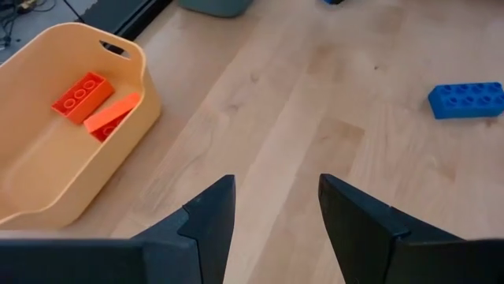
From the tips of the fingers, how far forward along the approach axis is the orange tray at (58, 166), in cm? It's 16.3 cm.
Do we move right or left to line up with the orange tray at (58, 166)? Left, no doubt.
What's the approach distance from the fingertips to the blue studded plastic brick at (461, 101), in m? 0.164 m forward.
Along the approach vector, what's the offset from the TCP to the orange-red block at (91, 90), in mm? Close to 212 mm.
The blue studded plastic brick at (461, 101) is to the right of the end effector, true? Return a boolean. true
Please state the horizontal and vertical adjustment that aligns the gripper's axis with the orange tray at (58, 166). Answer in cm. Move the gripper 23.2 cm left and 6.5 cm down.
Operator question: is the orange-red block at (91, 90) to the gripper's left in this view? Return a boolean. true
